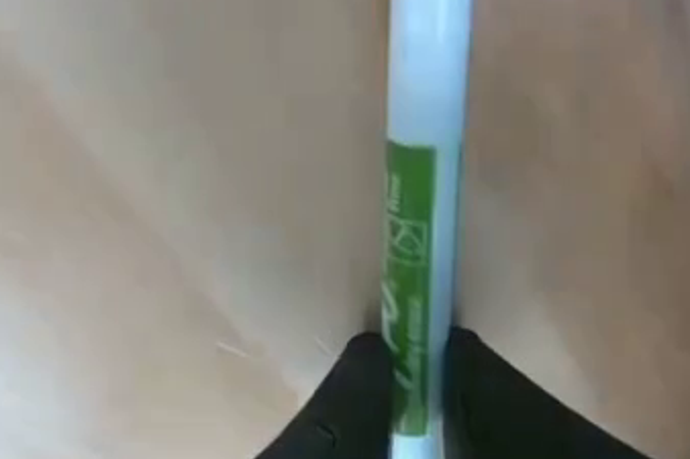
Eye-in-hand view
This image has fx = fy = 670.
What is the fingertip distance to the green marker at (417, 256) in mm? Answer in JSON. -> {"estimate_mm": 23}
